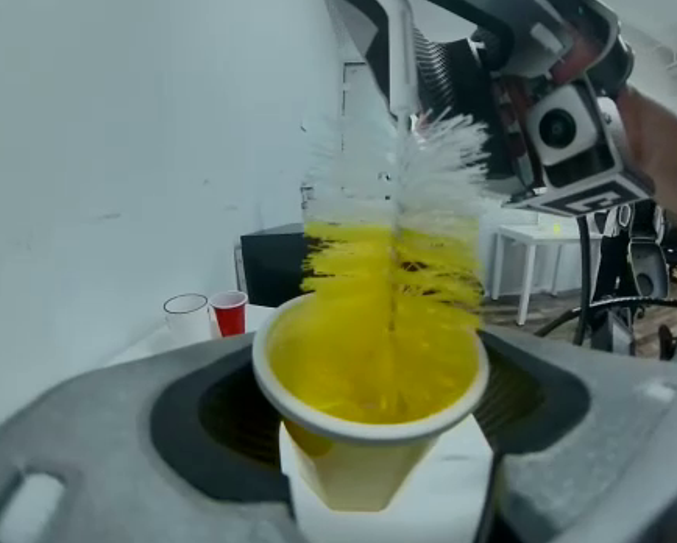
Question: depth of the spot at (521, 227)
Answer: 177.3 cm

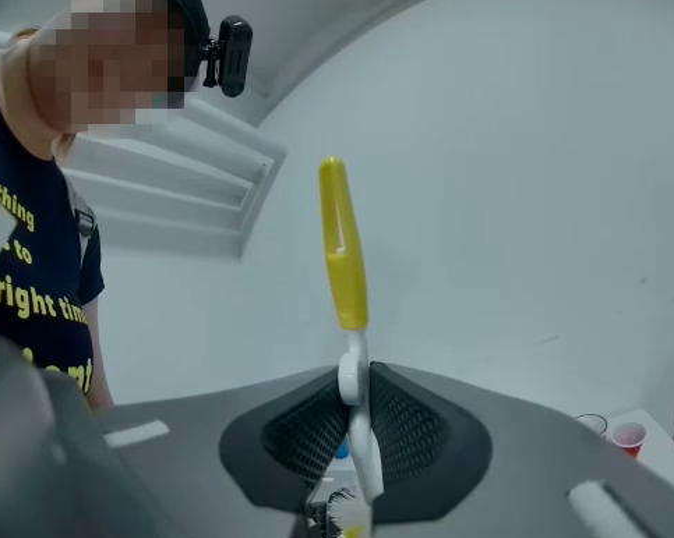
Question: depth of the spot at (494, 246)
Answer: 42.0 cm

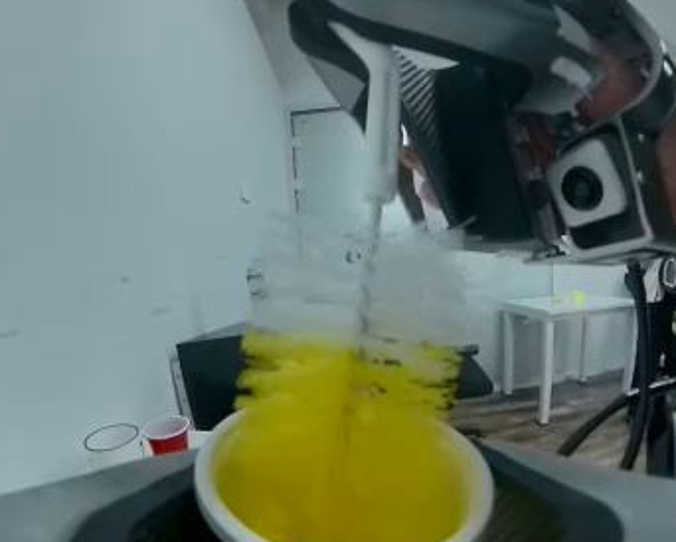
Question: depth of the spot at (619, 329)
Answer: 200.3 cm

